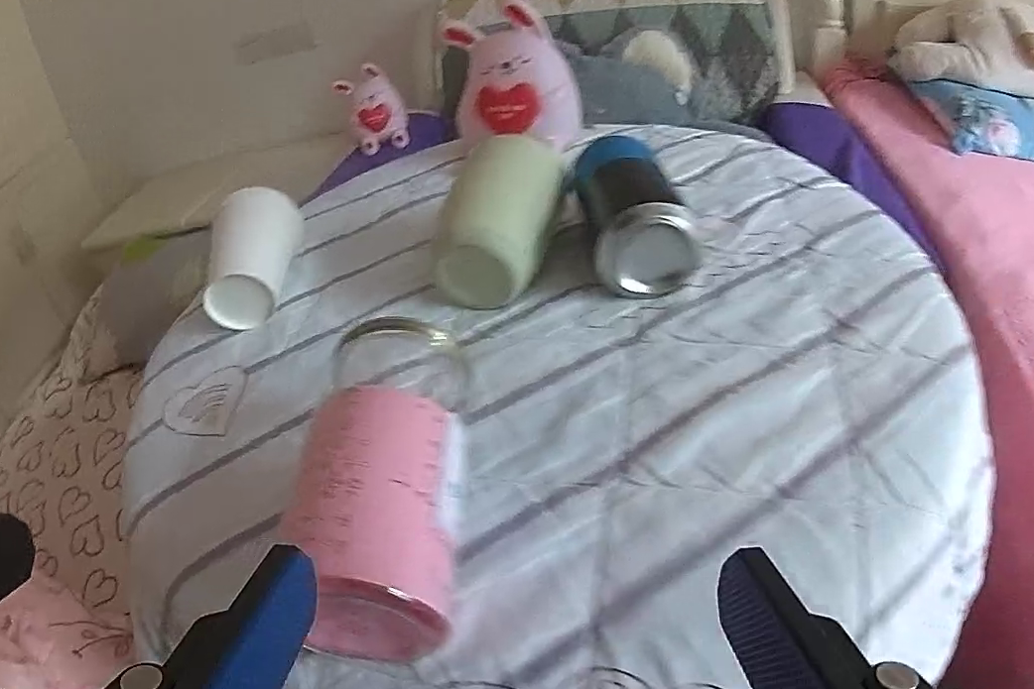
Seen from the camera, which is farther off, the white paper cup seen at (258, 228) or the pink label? The white paper cup is further away.
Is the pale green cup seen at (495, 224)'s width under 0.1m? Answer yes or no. yes
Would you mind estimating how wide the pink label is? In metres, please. 0.060m wide.
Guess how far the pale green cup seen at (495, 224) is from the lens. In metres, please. 0.345m from the camera.
